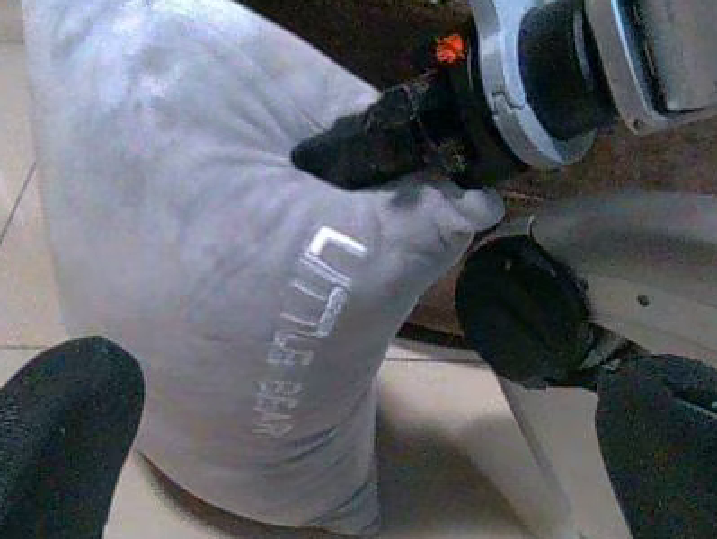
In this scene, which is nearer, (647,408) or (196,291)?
(647,408)

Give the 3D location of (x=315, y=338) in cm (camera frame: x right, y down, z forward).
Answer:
(-2.1, 3.4, 36.4)

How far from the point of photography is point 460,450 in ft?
2.17

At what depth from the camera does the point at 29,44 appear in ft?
1.22

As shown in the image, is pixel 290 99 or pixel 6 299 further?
pixel 6 299

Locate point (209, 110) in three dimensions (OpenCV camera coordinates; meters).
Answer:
(-0.069, -0.074, 0.344)

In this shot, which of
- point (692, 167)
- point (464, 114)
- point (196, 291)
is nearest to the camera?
point (464, 114)

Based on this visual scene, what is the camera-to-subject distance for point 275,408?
0.41 m

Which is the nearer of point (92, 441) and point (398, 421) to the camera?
point (92, 441)

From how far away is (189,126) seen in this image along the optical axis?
34.4 cm

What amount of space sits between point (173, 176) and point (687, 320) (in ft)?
0.80

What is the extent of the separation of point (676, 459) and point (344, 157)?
0.845 ft

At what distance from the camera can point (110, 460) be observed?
0.09 m

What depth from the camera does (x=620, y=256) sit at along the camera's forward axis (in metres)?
0.36

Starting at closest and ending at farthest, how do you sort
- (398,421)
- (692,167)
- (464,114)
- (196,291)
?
1. (464,114)
2. (196,291)
3. (692,167)
4. (398,421)

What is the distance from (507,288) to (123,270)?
0.672 feet

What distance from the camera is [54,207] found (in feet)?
1.29

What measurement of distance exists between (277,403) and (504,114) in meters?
0.21

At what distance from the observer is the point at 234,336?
36.6 cm

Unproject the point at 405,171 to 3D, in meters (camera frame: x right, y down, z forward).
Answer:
(0.020, -0.041, 0.320)

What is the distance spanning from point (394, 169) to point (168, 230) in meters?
0.12

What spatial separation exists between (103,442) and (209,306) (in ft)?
0.92

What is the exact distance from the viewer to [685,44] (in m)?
0.23
